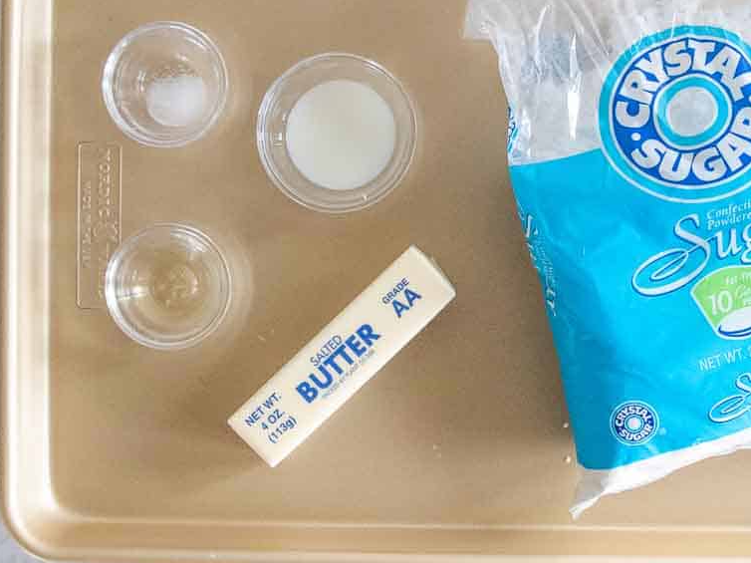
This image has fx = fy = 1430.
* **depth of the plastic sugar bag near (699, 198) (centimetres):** 63.0
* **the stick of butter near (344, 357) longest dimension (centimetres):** 12.0
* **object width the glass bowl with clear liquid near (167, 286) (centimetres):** 6.1
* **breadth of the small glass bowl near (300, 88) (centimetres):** 7.7
